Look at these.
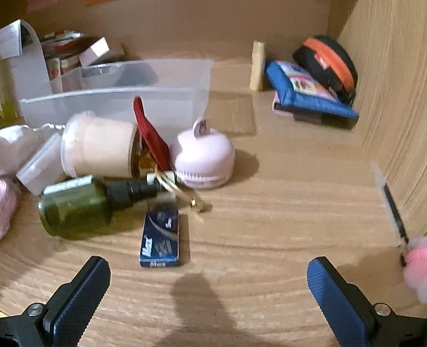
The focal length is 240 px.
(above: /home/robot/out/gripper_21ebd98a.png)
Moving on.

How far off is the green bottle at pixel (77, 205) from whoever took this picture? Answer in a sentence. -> The range from the camera to the green bottle at pixel (77, 205) is 5.8 in.
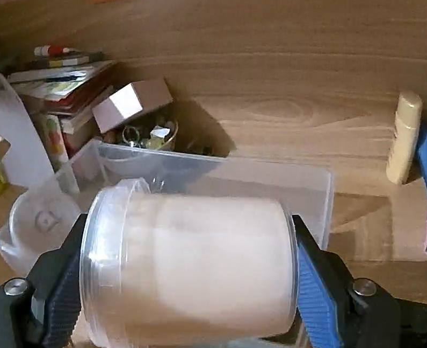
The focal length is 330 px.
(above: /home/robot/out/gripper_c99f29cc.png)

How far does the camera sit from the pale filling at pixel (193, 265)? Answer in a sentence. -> The camera is separated from the pale filling at pixel (193, 265) by 4.0 in.
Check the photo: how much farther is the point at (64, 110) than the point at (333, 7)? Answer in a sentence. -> The extra depth of the point at (64, 110) over the point at (333, 7) is 1.9 in.
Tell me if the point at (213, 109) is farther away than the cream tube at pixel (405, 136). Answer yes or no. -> Yes
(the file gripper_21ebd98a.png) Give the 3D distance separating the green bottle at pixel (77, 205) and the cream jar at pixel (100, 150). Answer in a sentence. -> The distance from the green bottle at pixel (77, 205) to the cream jar at pixel (100, 150) is 2.3 in.
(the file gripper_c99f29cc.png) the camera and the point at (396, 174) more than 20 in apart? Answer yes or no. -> No
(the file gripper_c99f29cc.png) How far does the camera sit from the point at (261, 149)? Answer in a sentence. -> The camera sees the point at (261, 149) at a depth of 16.8 in.
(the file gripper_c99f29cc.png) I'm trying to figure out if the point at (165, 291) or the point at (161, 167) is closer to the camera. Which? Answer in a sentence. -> Of the point at (165, 291) and the point at (161, 167), the one in front from the camera's view is the point at (165, 291).
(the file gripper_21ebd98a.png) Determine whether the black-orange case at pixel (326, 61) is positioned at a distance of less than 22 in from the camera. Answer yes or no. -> Yes
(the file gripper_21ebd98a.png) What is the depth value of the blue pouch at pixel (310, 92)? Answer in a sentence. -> From where the picture was taken, the blue pouch at pixel (310, 92) is about 12.2 in away.
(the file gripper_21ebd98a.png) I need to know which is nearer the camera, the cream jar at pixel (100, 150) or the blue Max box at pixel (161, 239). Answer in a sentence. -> From the camera's viewpoint, the closer of the cream jar at pixel (100, 150) and the blue Max box at pixel (161, 239) is the blue Max box.
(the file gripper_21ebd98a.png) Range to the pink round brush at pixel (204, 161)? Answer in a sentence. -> The depth of the pink round brush at pixel (204, 161) is 7.8 in.
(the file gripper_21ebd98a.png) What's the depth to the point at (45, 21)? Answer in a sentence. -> Looking through the camera, the point at (45, 21) is about 14.9 in away.
